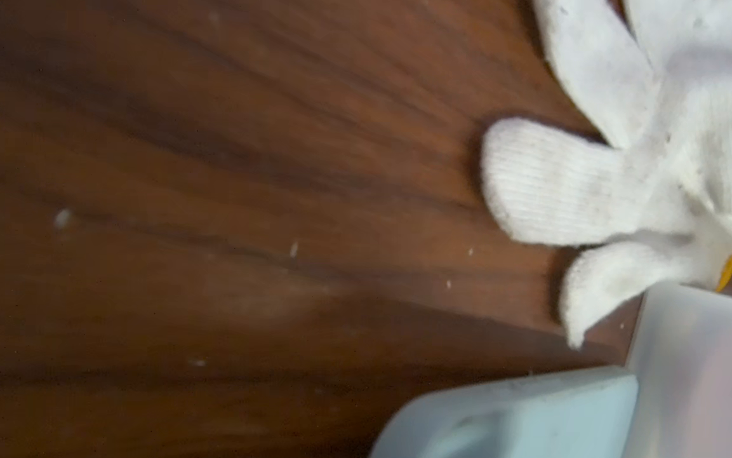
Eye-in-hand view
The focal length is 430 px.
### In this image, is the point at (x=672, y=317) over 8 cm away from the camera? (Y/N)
Y

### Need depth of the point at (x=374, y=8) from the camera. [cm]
Close to 8.3 cm.

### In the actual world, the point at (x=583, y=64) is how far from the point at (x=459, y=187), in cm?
Estimated: 5.0 cm.

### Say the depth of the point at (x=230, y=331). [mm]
It's 80 mm away.

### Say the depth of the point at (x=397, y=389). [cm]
Depth: 10.4 cm.

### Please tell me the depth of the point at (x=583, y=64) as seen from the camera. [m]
Its depth is about 0.111 m.

